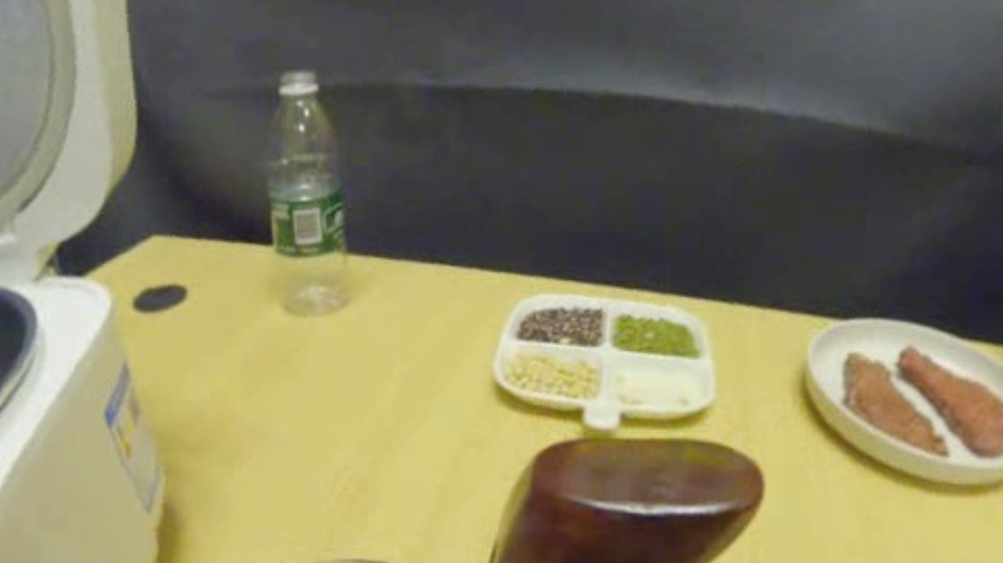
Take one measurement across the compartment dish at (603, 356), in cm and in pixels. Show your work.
Actual size ~ 15.8 cm
Opposite edges: (496, 350), (717, 375)
Size in pixels = sqrt((717 - 496)**2 + (375 - 350)**2) = 222 px
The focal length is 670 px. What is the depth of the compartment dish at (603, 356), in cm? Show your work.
Distance from the camera = focal length * actual size / size in pixels = 670 * 15.8 / 222 = 47.7 cm
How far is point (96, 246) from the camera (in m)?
0.719
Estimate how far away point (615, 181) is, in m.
0.640
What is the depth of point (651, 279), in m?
0.681
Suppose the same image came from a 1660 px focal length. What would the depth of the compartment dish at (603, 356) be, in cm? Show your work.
Distance from the camera = focal length * actual size / size in pixels = 1660 * 15.8 / 222 = 118.1 cm
